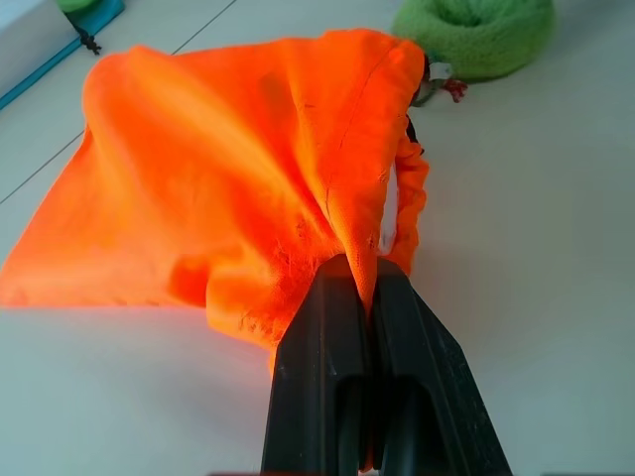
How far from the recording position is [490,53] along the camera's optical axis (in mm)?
164

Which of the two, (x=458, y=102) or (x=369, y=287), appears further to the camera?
(x=458, y=102)

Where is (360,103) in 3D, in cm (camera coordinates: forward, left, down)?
(11.2, -1.2, -3.9)

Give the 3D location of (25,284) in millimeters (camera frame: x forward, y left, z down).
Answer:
(172, 131, 21)

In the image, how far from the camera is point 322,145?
0.340 feet

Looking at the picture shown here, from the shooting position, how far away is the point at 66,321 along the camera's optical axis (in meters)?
0.169

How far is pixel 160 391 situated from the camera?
0.135 meters

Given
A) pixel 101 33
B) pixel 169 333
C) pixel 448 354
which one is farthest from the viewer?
pixel 101 33

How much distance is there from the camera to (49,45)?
1.063 feet

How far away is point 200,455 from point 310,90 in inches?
4.63

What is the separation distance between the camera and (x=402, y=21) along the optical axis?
0.190 m

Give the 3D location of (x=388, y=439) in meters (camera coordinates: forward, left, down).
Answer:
(0.066, -0.012, 0.034)

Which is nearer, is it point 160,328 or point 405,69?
point 405,69

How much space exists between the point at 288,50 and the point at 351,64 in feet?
0.106

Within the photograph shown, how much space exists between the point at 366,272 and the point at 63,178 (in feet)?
0.599

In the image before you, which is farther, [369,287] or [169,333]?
[169,333]

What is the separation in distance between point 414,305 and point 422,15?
0.162 m

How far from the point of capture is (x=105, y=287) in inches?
5.92

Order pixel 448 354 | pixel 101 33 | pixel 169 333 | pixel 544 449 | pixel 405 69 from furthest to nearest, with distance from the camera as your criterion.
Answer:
pixel 101 33 → pixel 169 333 → pixel 405 69 → pixel 544 449 → pixel 448 354

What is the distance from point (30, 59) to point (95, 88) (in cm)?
20.0

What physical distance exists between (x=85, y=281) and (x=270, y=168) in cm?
9.7

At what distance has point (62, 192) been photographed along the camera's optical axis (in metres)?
0.188

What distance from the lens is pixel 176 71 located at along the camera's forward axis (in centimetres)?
15.4
